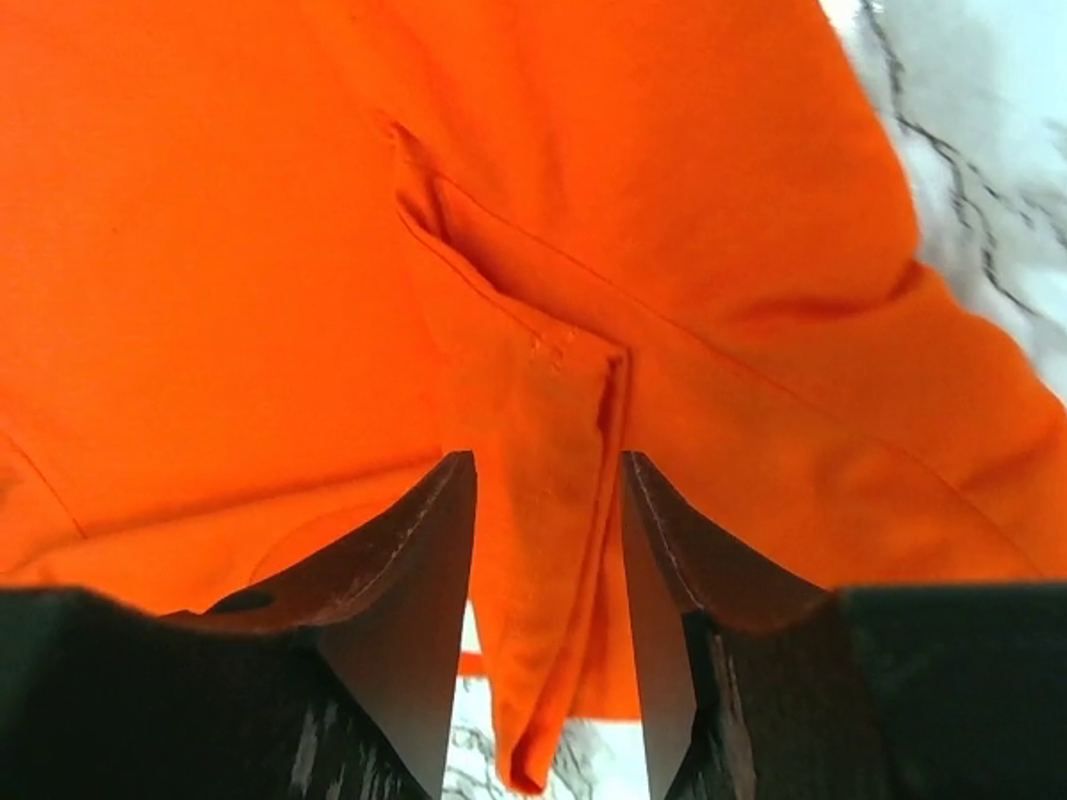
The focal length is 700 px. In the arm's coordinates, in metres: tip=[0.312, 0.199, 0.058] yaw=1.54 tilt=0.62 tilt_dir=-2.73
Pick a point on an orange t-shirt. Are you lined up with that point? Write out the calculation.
Orange t-shirt: pixel (358, 211)
Spot straight below the gripper: (574, 432)
Error right in the image ≈ -0.068 m
Error up in the image ≈ 0.050 m
Image right, in the arm's axes = (cos(yaw), sin(yaw)) = (cos(1.54), sin(1.54)) = (0.031, 1.000)
Image up, in the arm's axes = (-sin(yaw), cos(yaw)) = (-1.000, 0.031)
Move = error right × image right + error up × image up = -0.068 × (0.031, 1.000) + 0.050 × (-1.000, 0.031) = (-0.052, -0.066) m
Target = tip + move = (0.312, 0.199) + (-0.052, -0.066) = (0.260, 0.133) m
Length of the move = √((-0.052)² + (-0.066)²) = 0.084 m
Lined up (within 0.02 m)? 0.084 ≥ 0.02, so no
